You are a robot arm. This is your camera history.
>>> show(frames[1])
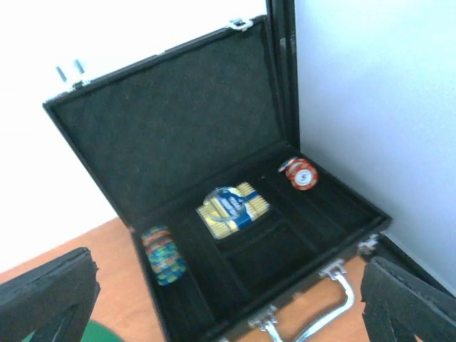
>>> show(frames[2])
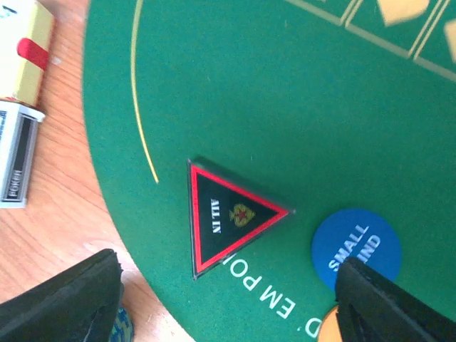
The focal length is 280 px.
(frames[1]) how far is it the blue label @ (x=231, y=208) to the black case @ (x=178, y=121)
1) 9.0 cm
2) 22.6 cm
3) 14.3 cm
3
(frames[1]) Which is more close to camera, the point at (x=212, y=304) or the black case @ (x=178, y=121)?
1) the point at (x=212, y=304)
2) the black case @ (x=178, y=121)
1
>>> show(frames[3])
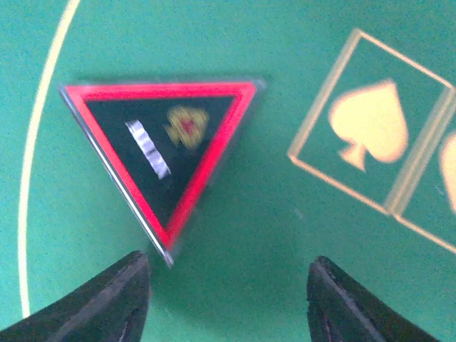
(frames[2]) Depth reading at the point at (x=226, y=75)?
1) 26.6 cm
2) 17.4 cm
2
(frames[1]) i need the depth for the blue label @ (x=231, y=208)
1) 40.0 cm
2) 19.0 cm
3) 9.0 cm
1
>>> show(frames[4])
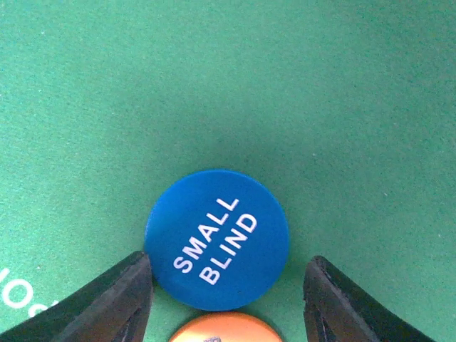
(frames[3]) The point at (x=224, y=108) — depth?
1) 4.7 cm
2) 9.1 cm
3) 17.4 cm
2
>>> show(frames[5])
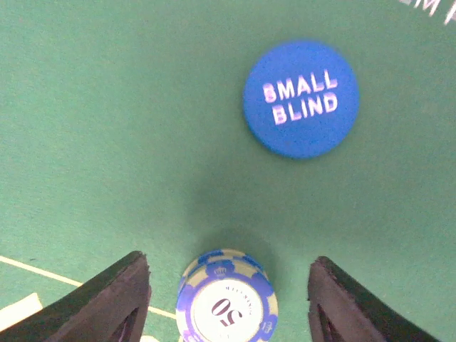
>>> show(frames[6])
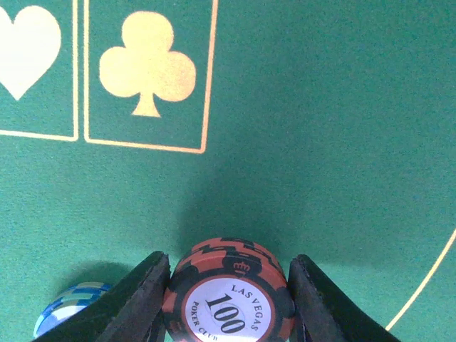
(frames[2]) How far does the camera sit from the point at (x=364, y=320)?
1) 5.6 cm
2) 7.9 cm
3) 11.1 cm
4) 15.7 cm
2
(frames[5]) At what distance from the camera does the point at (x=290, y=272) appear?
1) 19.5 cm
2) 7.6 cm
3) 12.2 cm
3
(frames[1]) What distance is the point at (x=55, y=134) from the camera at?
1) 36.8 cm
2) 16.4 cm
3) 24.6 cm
1
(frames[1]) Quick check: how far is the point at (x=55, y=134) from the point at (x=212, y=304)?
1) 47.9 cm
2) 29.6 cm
2
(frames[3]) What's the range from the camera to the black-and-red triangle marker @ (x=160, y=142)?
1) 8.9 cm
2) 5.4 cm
1
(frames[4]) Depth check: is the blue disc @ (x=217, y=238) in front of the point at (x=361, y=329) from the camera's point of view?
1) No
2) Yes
1
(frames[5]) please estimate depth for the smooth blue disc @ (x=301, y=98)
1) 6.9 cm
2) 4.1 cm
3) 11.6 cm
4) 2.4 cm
3
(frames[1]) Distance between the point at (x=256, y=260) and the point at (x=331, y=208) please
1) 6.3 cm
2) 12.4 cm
2
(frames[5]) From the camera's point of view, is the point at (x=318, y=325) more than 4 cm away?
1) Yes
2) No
1
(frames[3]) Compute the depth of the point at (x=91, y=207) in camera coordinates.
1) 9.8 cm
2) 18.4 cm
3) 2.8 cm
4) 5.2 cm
1
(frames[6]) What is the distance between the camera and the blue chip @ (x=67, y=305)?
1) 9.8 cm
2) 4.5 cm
1
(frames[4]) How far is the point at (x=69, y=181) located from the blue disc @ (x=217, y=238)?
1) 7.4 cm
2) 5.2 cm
2
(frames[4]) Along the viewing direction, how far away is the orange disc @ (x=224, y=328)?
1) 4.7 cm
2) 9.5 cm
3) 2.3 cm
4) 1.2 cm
2
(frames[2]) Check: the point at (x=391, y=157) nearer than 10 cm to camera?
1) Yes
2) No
2
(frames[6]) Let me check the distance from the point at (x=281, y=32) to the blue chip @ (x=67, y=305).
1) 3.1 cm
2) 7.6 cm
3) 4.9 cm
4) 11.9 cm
4
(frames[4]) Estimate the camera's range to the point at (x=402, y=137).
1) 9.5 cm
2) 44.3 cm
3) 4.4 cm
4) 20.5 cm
1
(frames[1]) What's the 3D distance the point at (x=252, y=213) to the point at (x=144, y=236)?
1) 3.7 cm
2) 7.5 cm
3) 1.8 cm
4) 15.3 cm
4
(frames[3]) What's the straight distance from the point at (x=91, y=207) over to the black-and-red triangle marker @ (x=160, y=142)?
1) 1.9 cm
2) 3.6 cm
2
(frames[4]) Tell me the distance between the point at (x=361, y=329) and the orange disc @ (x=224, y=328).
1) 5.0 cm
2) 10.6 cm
1
